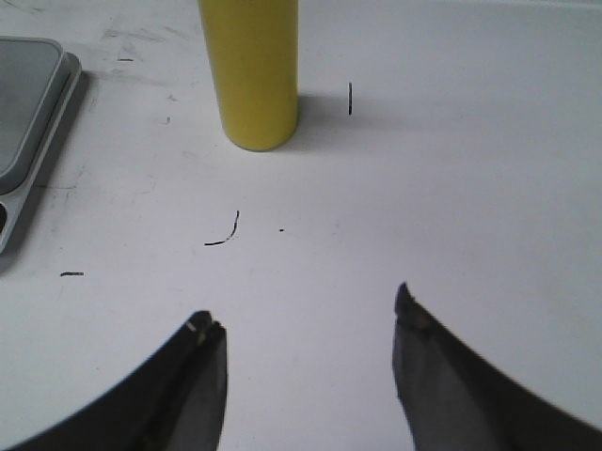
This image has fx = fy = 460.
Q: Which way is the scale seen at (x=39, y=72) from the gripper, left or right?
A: left
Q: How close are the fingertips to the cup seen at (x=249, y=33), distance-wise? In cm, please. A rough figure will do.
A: 22 cm
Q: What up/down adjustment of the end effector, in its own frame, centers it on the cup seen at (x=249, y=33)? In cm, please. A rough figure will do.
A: up 7 cm
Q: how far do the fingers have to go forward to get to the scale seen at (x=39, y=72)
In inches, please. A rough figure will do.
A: 11 in
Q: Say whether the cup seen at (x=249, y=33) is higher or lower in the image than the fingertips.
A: higher
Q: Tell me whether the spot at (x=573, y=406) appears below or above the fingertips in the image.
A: below
